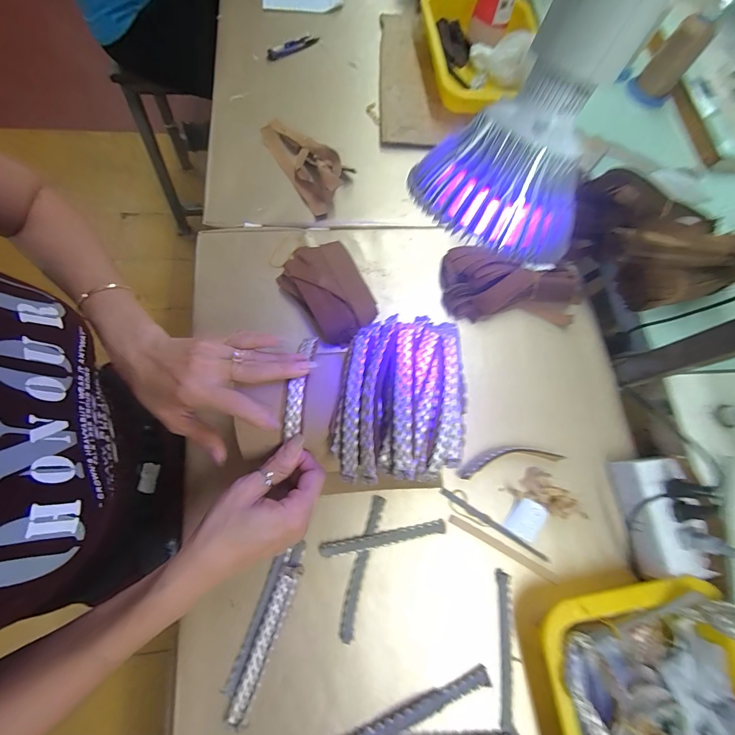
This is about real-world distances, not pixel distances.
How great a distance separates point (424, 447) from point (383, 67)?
2.109ft

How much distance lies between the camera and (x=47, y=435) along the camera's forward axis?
0.211 m

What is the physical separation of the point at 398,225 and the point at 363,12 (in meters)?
0.447

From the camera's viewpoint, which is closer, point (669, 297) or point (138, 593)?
point (138, 593)

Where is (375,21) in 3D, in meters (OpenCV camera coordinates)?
(0.015, -0.614, 0.604)

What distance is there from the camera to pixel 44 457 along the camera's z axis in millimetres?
206

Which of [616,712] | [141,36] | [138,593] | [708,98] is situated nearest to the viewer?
[138,593]

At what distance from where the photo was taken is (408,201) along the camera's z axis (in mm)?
501

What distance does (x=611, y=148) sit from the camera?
0.515m

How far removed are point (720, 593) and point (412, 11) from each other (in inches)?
37.32

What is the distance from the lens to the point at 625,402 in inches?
17.44

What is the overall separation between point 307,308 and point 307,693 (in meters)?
0.391

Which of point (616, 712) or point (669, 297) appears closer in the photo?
point (616, 712)

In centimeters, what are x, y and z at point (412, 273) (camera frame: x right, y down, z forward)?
(6.1, -12.7, 46.1)

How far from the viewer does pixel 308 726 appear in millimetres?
311

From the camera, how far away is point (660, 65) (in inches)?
21.23

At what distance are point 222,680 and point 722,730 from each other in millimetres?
455

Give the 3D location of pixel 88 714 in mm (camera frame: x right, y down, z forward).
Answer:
(-692, 861, 846)

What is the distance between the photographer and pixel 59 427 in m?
0.220

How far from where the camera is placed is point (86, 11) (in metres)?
0.664

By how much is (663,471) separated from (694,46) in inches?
24.60

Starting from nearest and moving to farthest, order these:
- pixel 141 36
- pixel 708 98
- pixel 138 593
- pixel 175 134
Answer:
pixel 138 593
pixel 708 98
pixel 141 36
pixel 175 134

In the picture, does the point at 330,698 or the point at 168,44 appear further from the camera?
the point at 168,44
